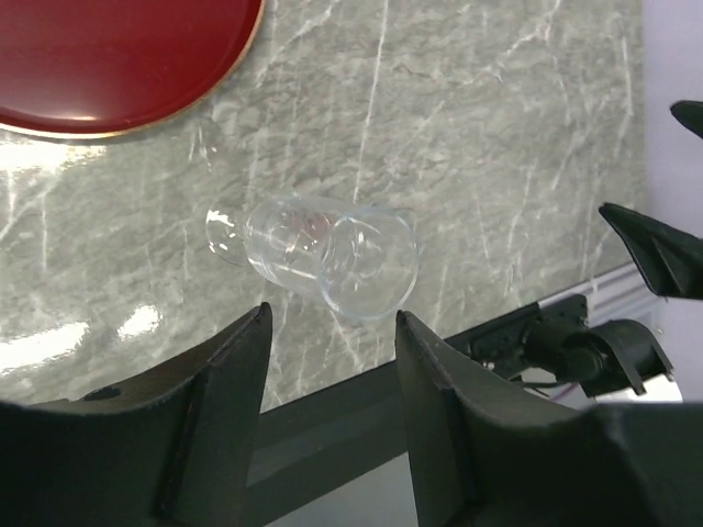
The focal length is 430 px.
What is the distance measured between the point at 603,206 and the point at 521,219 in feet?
0.784

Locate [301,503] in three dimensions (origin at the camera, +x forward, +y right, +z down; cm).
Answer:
(45.7, -5.2, 25.4)

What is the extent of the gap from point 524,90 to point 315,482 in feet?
1.655

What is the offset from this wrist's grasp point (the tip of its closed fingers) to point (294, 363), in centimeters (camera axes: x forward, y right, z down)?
(28.4, -5.0, 8.1)

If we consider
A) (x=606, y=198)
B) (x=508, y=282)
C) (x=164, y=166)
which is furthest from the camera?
(x=606, y=198)

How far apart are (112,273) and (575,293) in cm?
55.8

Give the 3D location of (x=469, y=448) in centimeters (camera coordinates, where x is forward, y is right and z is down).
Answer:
(5.5, 1.5, 2.3)

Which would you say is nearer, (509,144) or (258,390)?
(258,390)

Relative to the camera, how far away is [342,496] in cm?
48.1

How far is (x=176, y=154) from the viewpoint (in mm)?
359

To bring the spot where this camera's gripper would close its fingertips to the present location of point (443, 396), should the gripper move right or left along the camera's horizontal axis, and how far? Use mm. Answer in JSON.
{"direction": "right", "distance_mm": 22}

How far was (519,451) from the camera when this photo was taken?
1.84 inches

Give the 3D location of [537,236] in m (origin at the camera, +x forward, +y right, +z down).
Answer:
(0.548, 0.240, -0.038)

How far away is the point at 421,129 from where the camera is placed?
1.486ft

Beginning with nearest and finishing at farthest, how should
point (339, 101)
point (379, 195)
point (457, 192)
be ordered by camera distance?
point (339, 101) → point (379, 195) → point (457, 192)

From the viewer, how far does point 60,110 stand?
0.317 m

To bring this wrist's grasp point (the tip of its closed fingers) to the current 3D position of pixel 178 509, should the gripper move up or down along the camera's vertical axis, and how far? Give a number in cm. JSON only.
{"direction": "down", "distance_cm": 2.5}

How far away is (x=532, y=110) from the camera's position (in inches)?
20.17

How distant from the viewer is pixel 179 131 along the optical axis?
35.7 centimetres

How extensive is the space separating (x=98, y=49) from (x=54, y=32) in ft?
0.092

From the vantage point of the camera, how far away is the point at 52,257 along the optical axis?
0.333 m

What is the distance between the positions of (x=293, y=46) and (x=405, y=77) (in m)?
0.119

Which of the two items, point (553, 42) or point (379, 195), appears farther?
point (553, 42)

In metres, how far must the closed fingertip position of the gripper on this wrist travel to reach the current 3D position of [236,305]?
0.271

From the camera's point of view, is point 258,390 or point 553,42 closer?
point 258,390

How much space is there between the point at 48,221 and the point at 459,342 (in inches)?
16.93

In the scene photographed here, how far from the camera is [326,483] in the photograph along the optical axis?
1.532 feet
